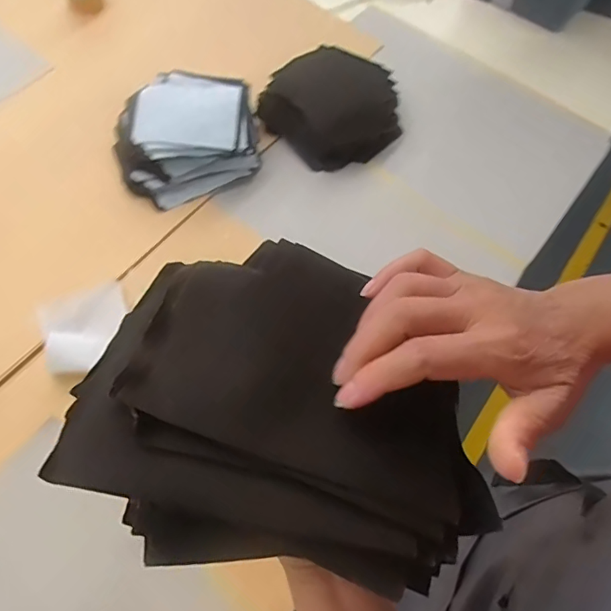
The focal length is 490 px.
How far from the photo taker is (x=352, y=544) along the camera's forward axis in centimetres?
22.3

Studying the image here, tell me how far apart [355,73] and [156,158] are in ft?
1.143

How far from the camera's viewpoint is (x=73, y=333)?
2.066ft

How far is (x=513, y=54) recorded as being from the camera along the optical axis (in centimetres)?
96.3

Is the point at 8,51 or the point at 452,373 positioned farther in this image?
the point at 8,51

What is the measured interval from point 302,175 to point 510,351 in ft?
2.040

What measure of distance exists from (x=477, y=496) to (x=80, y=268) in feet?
2.057

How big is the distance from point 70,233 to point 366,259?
0.459 meters

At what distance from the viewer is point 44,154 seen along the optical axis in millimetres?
775

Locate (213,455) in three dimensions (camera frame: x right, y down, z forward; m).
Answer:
(-0.043, 0.070, 0.230)

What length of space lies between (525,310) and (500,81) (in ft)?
2.791

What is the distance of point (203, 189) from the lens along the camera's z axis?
76.4cm

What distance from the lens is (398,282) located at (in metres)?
0.265

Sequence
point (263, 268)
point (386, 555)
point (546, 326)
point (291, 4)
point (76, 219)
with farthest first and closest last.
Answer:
point (291, 4) > point (76, 219) > point (263, 268) > point (546, 326) > point (386, 555)

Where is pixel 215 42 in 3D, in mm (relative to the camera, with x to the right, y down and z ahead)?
(-179, -526, 979)

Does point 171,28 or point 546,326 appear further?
point 171,28

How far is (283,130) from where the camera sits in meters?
0.810

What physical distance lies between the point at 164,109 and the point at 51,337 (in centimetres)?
37.8

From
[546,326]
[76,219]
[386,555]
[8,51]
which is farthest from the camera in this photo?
[8,51]

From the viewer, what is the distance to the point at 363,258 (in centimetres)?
82.7

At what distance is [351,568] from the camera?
0.733 ft

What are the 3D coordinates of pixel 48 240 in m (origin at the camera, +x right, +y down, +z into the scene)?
(-0.366, -0.092, 0.697)

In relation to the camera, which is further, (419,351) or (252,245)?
(252,245)
